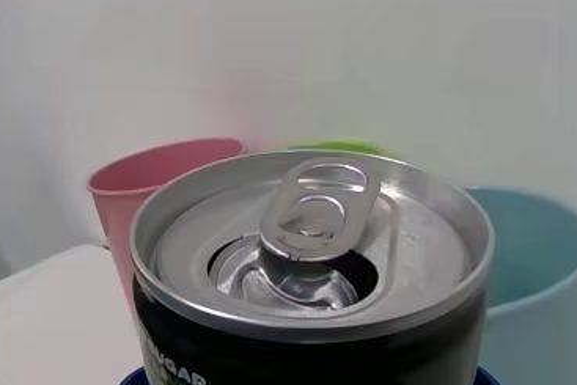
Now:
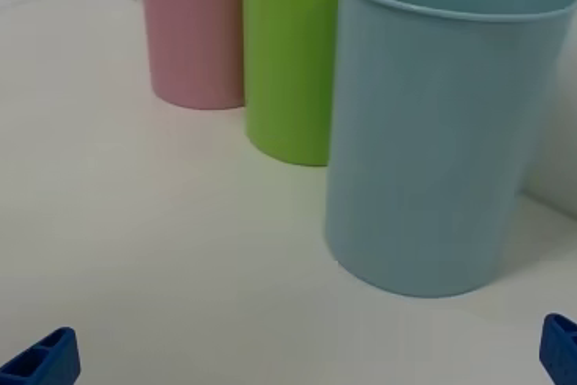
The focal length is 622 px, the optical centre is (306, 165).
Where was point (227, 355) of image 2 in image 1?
out of view
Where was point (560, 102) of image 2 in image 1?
out of view
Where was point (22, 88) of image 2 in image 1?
out of view
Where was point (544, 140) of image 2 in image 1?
out of view
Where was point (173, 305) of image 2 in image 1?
out of view
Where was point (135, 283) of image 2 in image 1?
out of view
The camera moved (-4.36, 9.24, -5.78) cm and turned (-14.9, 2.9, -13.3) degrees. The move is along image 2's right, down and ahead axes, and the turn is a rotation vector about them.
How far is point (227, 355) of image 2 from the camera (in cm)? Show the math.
Match in image 1: out of view, so can't triangulate
Depth by eye ≈ 41.2 cm
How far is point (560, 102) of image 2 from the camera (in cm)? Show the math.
Match in image 1: out of view, so can't triangulate
Depth by eye ≈ 55.3 cm
